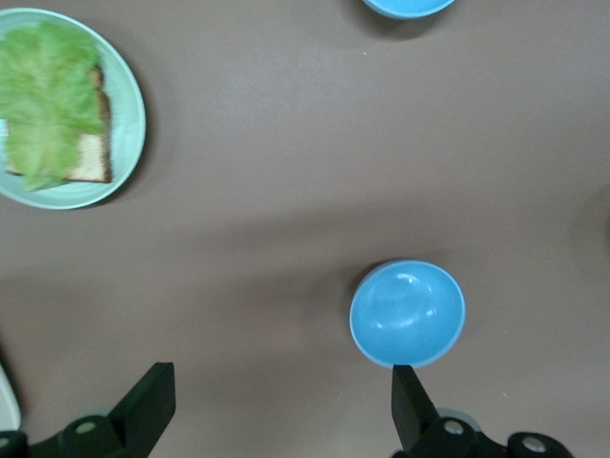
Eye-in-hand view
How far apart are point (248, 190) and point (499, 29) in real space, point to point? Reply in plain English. 33.3 centimeters
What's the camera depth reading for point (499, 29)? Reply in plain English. That's 40.4 centimeters.
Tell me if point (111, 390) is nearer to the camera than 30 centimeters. Nope
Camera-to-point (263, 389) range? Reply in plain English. I'd say 49.1 centimeters.
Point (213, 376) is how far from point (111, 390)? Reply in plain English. It's about 13.5 centimeters.
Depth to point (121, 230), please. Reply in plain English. 43.4 centimeters, roughly.
